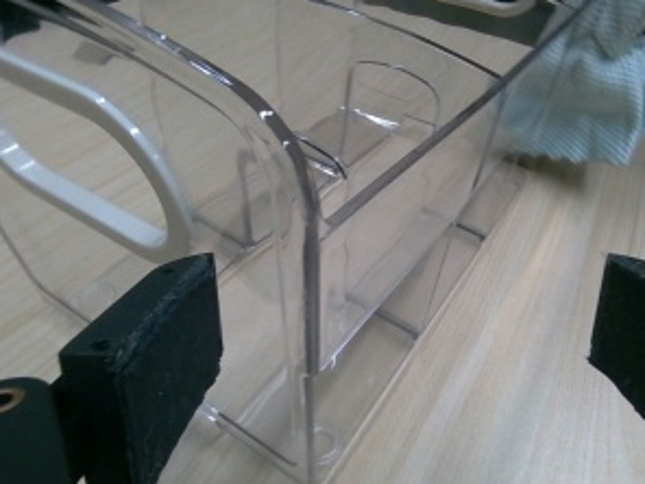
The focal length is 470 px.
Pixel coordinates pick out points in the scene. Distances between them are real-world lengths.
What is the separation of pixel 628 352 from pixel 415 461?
11.1 centimetres

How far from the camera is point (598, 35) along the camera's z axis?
0.786 feet

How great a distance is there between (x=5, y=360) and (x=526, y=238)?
0.842ft

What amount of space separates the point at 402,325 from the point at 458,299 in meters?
0.034

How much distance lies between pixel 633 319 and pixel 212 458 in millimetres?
149

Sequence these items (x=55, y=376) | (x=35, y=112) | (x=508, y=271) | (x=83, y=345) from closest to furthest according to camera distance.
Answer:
(x=83, y=345) → (x=55, y=376) → (x=508, y=271) → (x=35, y=112)

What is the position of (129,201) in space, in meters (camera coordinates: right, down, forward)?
(-0.108, -0.023, 0.278)

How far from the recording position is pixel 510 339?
0.211 meters

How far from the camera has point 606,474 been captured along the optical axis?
16.7 centimetres

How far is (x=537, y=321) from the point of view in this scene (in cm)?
21.8

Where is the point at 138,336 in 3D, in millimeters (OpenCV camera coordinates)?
(-26, 13, 70)

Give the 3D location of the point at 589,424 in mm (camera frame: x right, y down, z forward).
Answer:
(109, 74, 181)

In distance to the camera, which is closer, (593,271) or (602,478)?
(602,478)

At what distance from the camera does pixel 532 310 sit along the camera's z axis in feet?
0.732

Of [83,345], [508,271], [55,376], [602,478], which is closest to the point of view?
[83,345]

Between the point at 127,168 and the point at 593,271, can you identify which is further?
the point at 127,168

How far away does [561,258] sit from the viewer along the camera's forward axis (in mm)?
249

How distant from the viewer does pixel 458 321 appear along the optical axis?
0.718ft

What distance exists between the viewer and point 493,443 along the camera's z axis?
0.176 m

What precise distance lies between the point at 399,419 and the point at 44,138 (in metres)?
0.288

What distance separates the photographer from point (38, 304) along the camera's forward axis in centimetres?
22.6

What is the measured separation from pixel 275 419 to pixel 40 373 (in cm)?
9.8

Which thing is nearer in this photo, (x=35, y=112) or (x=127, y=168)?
(x=127, y=168)
